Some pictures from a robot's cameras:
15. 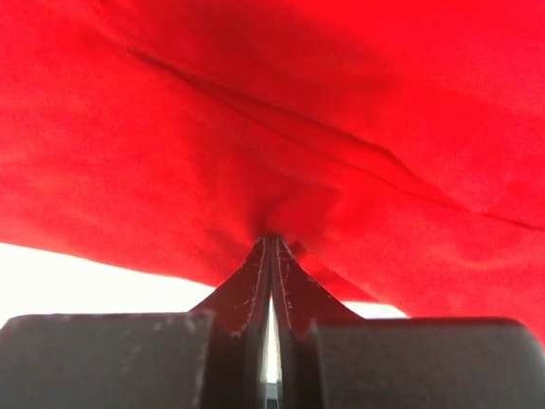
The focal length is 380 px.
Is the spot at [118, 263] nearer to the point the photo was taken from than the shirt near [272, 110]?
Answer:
No
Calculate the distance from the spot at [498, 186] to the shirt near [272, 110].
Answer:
That's roughly 3.0 in.
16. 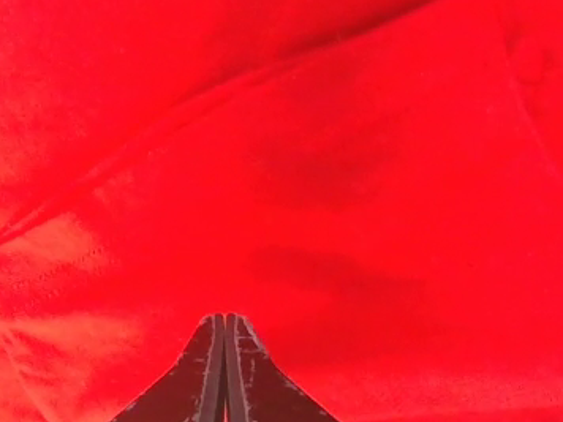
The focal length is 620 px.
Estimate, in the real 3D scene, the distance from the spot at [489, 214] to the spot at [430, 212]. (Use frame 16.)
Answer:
Looks like 0.5 in.
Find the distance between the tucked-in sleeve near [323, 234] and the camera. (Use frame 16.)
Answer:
Close to 6.3 in.
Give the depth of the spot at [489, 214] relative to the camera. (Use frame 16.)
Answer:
Estimated at 5.8 in.
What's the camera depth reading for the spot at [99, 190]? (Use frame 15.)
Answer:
It's about 5.3 in away.
